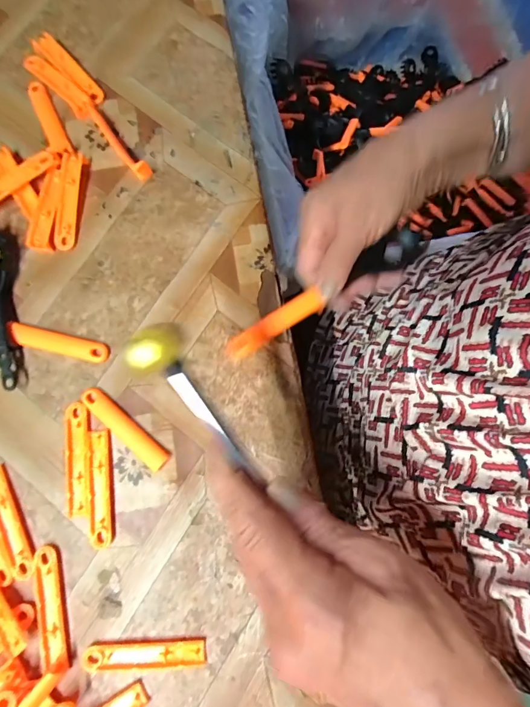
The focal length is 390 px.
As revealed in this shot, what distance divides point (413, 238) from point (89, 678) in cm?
38.2

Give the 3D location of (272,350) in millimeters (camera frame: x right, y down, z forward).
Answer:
(6, -2, 281)

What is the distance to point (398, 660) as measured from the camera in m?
0.147

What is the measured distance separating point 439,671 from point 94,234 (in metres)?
0.327

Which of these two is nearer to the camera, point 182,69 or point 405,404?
point 405,404

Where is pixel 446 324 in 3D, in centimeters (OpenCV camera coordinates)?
(11.3, -1.8, 24.1)

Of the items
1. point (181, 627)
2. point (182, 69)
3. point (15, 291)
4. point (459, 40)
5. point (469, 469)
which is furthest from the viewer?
point (459, 40)

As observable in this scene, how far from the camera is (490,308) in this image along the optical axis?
0.658 feet

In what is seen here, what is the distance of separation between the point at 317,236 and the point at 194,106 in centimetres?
15.9

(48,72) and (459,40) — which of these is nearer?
(48,72)

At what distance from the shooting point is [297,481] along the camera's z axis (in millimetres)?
261

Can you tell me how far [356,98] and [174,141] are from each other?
0.646m

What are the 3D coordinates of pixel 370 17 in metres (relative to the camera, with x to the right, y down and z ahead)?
(0.263, -0.834, 0.958)

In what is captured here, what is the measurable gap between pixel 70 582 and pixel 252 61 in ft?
2.216

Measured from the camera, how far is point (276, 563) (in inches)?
6.26

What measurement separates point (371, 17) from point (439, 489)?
1.187 metres

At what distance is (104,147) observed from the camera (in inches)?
12.19

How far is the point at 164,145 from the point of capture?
31.1cm

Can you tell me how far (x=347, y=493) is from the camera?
0.328 metres

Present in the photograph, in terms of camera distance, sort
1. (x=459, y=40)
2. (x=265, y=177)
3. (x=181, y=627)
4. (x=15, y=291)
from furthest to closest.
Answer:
(x=459, y=40)
(x=265, y=177)
(x=15, y=291)
(x=181, y=627)

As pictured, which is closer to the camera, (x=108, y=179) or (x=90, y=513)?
(x=90, y=513)

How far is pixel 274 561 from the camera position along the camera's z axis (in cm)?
16.0

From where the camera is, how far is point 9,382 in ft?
0.885
